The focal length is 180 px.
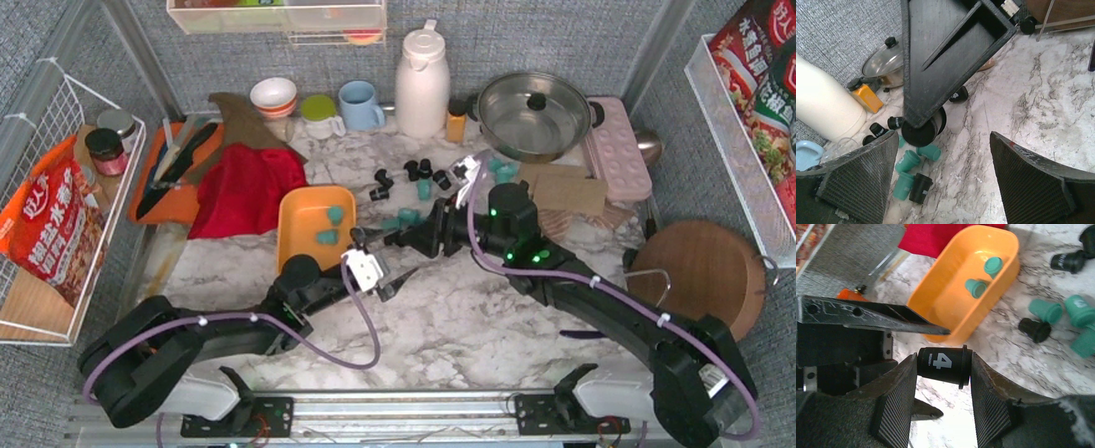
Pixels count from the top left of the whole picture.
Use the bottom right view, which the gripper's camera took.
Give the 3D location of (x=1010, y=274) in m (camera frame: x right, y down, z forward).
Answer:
(0.114, -0.112, 0.326)

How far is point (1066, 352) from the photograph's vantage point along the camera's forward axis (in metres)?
0.271

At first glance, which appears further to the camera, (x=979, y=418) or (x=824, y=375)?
(x=824, y=375)

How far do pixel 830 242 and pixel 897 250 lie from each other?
0.202m

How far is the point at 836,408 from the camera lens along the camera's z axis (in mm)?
43

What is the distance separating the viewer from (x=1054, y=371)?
271 millimetres

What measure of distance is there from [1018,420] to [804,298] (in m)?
0.166

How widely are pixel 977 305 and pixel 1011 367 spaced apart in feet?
0.389

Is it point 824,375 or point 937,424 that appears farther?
point 937,424

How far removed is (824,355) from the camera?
0.164 meters

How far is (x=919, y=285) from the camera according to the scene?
406 mm

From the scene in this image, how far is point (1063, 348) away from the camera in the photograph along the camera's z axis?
27.5 cm

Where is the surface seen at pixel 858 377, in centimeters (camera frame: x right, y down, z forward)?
(-9.3, 4.2, 19.2)

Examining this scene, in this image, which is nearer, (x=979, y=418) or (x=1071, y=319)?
(x=979, y=418)

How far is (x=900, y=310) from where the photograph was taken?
206 mm

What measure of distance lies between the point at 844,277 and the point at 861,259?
0.280 feet

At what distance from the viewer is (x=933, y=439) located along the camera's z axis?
343 mm
